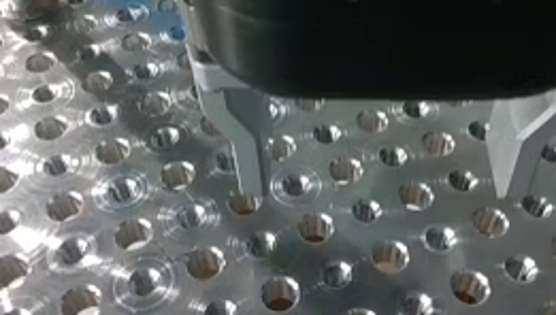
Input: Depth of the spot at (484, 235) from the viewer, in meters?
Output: 0.162 m
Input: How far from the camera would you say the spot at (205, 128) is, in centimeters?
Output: 18.7 cm
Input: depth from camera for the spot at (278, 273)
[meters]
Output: 0.156 m
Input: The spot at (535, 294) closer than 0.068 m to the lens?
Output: no
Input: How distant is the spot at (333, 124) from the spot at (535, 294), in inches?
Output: 2.8 in
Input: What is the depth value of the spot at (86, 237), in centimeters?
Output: 16.5 cm
